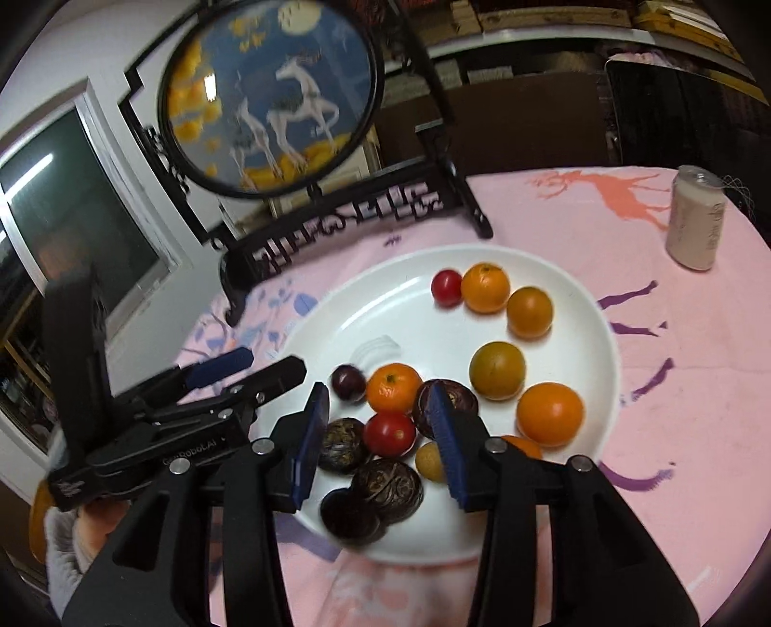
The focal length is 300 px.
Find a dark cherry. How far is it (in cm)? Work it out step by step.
Location: (349, 384)
Edge pixels: (337, 395), (361, 371)
Span in the image = √((361 - 337)² + (395 - 371)²) = 34 px
Real span ≈ 2.4 cm
Depth = focal length · real span / span in the image = 300 · 2.4 / 34 = 21.2 cm
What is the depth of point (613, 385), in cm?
12.4
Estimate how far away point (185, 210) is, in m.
0.361
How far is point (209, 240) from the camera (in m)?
0.396
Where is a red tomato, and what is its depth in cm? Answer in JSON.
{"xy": [389, 432], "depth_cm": 15.8}
